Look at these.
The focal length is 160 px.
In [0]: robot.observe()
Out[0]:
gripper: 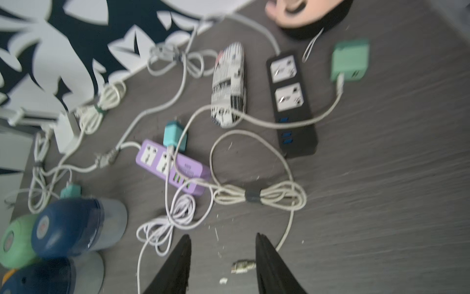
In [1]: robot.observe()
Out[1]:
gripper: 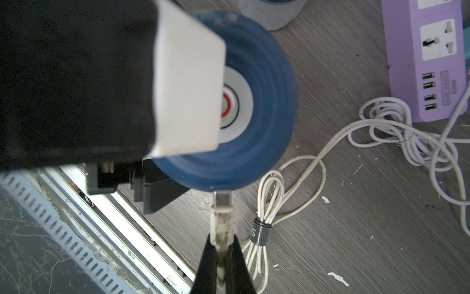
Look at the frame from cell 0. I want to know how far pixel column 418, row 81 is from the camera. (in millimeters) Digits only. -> 213
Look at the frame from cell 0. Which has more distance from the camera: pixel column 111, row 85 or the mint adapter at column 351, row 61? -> pixel column 111, row 85
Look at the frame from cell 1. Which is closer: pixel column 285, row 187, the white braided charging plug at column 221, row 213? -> white braided charging plug at column 221, row 213
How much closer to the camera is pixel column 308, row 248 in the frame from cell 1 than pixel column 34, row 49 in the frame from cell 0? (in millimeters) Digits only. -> 197
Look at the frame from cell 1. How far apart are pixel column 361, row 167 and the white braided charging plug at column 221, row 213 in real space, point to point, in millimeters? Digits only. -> 229
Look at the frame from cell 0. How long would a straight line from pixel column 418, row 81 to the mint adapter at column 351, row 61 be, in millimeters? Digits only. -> 83
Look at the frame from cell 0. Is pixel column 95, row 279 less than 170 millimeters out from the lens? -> No.
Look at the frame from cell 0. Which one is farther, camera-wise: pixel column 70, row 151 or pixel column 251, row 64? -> pixel column 70, row 151
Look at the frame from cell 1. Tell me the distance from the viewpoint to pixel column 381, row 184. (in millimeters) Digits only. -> 215
